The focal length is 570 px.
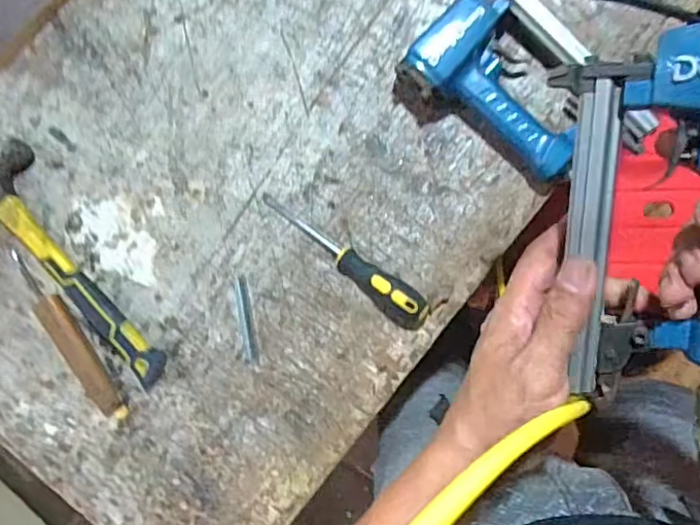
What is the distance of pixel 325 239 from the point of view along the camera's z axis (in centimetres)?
55.5

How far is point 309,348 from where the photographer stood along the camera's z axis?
56.6 cm

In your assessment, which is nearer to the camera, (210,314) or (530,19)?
(530,19)

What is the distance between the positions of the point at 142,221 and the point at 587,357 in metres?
0.44

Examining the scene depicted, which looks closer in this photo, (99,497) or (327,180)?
(327,180)

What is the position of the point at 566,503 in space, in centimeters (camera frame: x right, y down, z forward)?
(16.0, 17.8, 42.4)

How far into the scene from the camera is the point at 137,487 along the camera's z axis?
1.979 ft

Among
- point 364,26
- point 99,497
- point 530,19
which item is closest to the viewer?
point 530,19

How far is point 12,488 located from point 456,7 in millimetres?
1428

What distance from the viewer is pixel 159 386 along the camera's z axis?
592mm

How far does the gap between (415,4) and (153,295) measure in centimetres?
38.0

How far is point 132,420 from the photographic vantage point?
23.62 inches

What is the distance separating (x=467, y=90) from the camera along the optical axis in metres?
0.49

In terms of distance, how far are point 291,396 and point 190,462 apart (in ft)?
0.43

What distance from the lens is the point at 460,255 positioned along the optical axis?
1.766ft

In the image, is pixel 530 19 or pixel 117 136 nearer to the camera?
pixel 530 19

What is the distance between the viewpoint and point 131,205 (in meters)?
0.59

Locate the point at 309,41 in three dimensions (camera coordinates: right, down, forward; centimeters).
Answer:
(-3.9, -21.0, 54.7)

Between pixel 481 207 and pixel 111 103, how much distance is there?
0.38 meters

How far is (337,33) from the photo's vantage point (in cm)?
54.3

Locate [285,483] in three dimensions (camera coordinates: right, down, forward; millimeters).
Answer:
(-65, 222, 578)

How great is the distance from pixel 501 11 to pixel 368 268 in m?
0.25

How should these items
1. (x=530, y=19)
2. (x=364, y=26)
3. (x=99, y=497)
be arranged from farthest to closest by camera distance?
(x=99, y=497)
(x=364, y=26)
(x=530, y=19)
